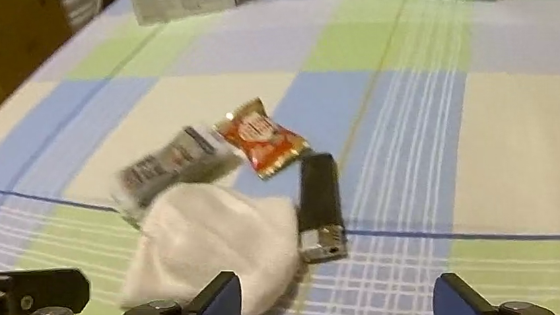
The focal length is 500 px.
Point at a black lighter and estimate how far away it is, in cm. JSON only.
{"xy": [321, 209], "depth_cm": 30.0}
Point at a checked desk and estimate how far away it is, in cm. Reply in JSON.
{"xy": [403, 78], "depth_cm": 41.3}
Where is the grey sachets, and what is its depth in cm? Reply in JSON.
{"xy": [168, 171], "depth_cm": 32.5}
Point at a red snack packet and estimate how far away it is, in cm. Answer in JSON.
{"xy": [261, 135], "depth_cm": 35.4}
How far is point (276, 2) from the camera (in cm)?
57.6
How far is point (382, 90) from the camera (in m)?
0.403
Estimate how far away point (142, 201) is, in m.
0.312
